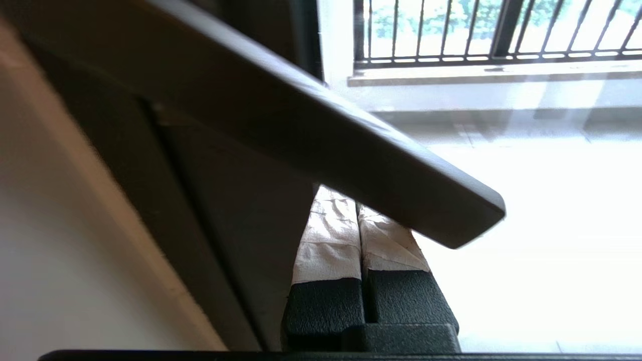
Check whether the distance from the camera to the spot at pixel column 619, row 317 is below 240 cm. True or false? true
How far away from the viewer does the spot at pixel column 585, row 312 sit (cm)? Answer in a sentence. Seen from the camera, the spot at pixel column 585, row 312 lies at a depth of 102.7 cm.
Range to the spot at pixel column 588, row 318 (cm)? Answer in a sentence. The estimated depth of the spot at pixel column 588, row 318 from the camera is 101.2 cm.
The spot at pixel column 591, row 339: more than 69 cm from the lens or not? True or false? true
The spot at pixel column 562, row 316 from the spot at pixel column 588, row 318, distance (cm)? Answer in a sentence. The segment joining the spot at pixel column 562, row 316 and the spot at pixel column 588, row 318 has a length of 7.8 cm.
